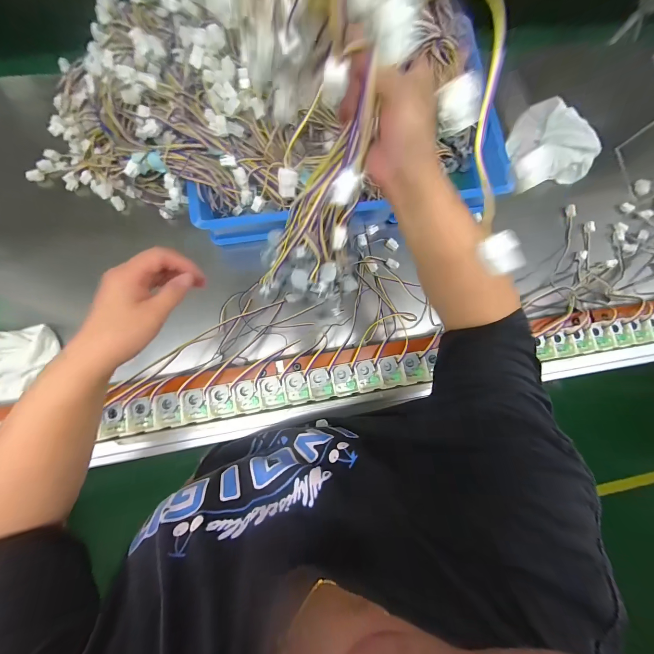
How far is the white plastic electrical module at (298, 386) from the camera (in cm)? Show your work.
Opposite edges: (293, 372), (299, 404)
True size ≈ 4.8 cm
Size in the image = √((299 − 293)² + (404 − 372)²) = 33 px
Focal length ≈ 280 px
Distance from the camera = focal length × true size / size in the image = 280 × 4.8 / 33 = 40.7 cm
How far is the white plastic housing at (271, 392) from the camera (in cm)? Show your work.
Opposite edges: (268, 376), (276, 408)
True size ≈ 4.8 cm
Size in the image = √((276 − 268)² + (408 − 376)²) = 33 px
Distance from the camera = focal length × true size / size in the image = 280 × 4.8 / 33 = 40.7 cm
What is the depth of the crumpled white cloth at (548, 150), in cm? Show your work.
Opposite edges: (557, 96), (557, 184)
True size ≈ 20.1 cm
Size in the image = 184 − 96 = 88 px
Distance from the camera = focal length × true size / size in the image = 280 × 20.1 / 88 = 64.0 cm
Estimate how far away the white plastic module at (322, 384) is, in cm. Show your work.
Opposite edges: (317, 368), (323, 400)
True size ≈ 4.8 cm
Size in the image = √((323 − 317)² + (400 − 368)²) = 33 px
Distance from the camera = focal length × true size / size in the image = 280 × 4.8 / 33 = 40.7 cm
